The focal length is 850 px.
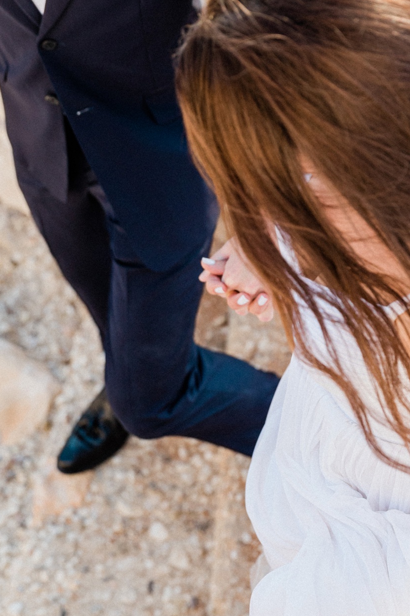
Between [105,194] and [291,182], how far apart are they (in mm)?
1037

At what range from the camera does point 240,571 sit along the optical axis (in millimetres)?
2399

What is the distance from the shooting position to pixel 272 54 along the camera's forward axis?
1142 mm

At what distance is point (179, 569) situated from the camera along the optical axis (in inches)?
103

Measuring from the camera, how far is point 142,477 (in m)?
2.80

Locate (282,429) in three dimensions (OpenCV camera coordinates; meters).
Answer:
(0.17, 0.27, 1.88)

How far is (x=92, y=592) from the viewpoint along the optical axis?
2.60m

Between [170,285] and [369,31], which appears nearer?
[369,31]

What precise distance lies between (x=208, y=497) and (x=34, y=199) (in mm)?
1102

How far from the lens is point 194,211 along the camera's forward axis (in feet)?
7.32

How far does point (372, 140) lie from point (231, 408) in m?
1.37

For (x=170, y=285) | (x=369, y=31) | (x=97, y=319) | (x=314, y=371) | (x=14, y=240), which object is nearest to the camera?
(x=369, y=31)

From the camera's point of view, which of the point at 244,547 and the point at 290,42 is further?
the point at 244,547

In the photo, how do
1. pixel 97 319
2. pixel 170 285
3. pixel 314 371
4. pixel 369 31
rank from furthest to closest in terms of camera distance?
pixel 97 319 → pixel 170 285 → pixel 314 371 → pixel 369 31

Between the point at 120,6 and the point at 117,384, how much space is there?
0.96m

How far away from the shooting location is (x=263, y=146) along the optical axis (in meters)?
1.20

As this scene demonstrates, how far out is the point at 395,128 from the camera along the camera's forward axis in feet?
3.77

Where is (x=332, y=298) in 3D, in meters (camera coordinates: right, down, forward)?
(0.21, -0.01, 1.37)

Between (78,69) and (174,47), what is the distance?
232 millimetres

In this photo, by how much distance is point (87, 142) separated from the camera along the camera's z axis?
6.87 feet

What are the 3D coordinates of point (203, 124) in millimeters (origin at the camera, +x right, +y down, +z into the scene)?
(-3, -268, 1253)

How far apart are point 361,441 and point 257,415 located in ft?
2.60
